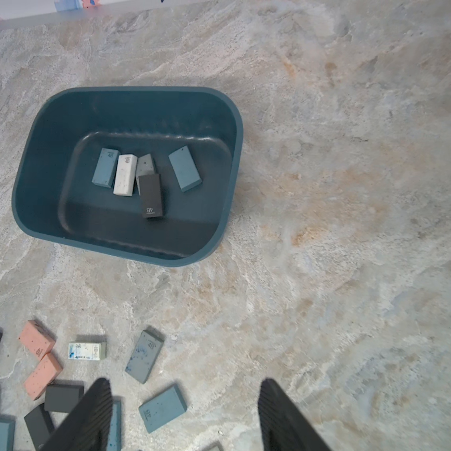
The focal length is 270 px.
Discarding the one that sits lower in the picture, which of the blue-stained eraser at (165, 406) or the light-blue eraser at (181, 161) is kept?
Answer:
The light-blue eraser.
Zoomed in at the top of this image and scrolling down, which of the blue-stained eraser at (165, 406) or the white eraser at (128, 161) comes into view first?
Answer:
The white eraser.
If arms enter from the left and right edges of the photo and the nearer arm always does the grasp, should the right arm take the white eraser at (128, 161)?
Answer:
No.
